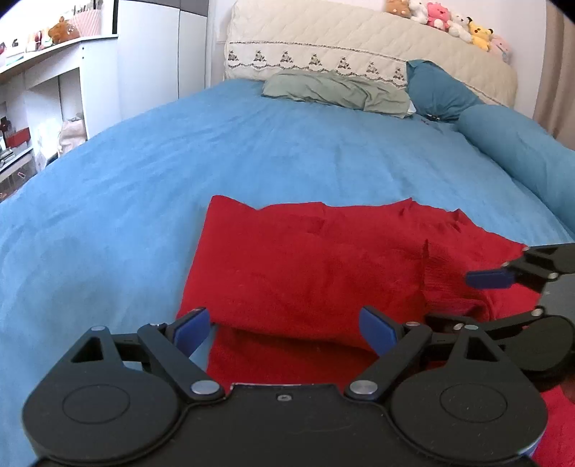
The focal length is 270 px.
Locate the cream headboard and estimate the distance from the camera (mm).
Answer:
(359, 47), 1074 mm

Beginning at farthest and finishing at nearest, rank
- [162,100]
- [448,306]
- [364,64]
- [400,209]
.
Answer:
1. [364,64]
2. [162,100]
3. [400,209]
4. [448,306]

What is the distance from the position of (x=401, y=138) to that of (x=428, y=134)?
20.8cm

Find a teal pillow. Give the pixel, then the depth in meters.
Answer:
(438,93), 1.002 meters

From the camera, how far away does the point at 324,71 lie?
117.5 cm

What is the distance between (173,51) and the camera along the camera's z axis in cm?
92.5

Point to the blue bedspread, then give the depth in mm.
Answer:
[252, 158], 420 mm

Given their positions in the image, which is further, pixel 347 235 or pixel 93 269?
pixel 347 235

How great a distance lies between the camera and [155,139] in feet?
1.512

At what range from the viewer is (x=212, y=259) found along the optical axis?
8.55 inches

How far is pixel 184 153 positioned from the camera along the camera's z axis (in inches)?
16.22

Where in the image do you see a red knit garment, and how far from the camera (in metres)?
(316, 266), 0.229 metres

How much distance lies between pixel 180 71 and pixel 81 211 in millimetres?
1201

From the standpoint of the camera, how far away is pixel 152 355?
74mm

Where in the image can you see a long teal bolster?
(518, 151)

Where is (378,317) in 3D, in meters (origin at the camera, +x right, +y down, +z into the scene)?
(0.045, 0.032, 0.120)

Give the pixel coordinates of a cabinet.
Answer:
(72, 79)

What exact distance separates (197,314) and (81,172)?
0.395 metres

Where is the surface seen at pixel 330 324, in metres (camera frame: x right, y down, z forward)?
(0.032, 0.053, 0.182)

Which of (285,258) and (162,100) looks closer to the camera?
(285,258)

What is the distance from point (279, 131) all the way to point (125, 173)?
0.353 metres

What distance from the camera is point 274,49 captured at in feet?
3.749

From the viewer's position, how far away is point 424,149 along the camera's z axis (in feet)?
1.986
